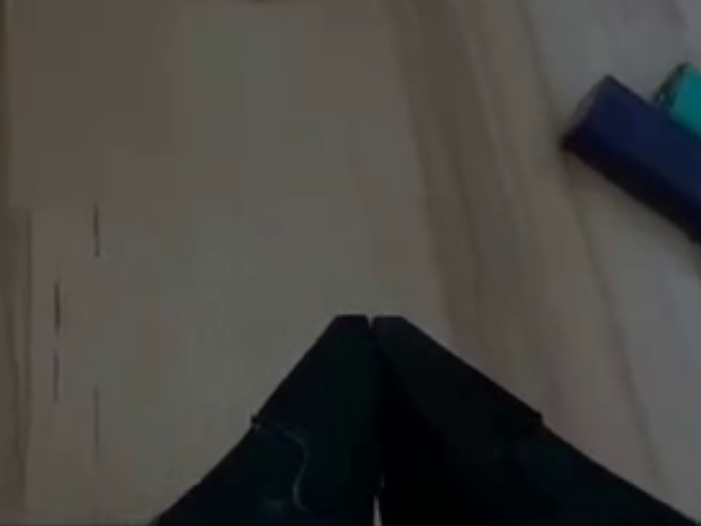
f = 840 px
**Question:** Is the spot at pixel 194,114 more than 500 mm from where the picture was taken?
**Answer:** No

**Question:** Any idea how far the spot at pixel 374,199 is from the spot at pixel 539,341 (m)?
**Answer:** 0.060 m

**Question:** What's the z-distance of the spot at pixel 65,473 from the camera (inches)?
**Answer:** 7.3 in

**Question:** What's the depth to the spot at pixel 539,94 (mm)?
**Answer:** 270 mm

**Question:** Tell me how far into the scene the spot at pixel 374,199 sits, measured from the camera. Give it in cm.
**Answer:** 23.6 cm

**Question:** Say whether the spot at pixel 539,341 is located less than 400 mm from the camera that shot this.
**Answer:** Yes

